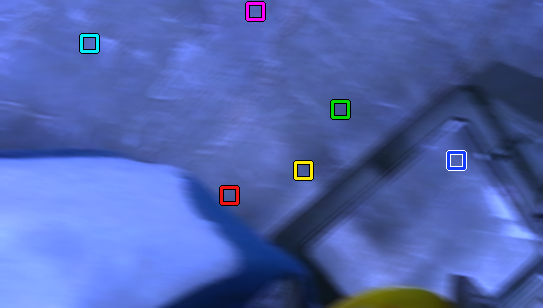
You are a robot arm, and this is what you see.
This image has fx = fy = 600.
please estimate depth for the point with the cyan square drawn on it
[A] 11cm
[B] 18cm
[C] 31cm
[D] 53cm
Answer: [B]
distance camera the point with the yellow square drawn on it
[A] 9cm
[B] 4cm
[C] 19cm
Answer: [C]
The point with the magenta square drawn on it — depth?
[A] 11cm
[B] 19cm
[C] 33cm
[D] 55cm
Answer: [B]
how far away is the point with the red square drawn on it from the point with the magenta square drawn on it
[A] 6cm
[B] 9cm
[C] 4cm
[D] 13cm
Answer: [A]
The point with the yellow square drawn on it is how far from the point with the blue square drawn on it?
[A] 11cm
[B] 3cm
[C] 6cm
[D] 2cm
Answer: [C]
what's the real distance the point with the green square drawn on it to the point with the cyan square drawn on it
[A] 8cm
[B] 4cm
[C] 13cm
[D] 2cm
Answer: [A]
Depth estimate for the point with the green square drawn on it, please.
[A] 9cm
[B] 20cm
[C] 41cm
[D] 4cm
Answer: [B]
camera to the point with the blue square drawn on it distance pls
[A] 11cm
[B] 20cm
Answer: [B]
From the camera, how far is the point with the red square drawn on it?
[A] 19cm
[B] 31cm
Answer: [A]
